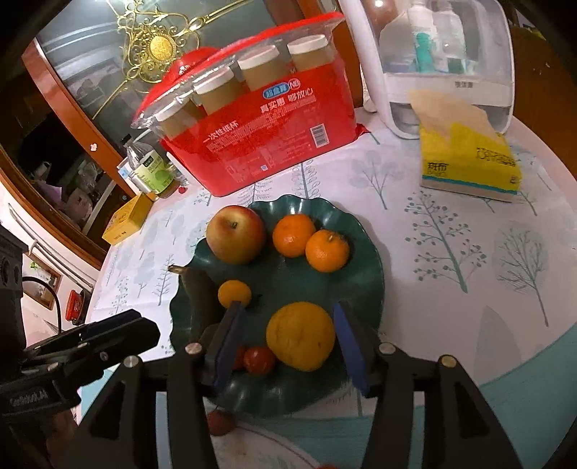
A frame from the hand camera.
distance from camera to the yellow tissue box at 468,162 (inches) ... 6.5
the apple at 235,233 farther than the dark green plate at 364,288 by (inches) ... 1.8
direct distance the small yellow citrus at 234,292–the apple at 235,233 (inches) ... 2.4
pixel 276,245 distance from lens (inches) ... 9.1
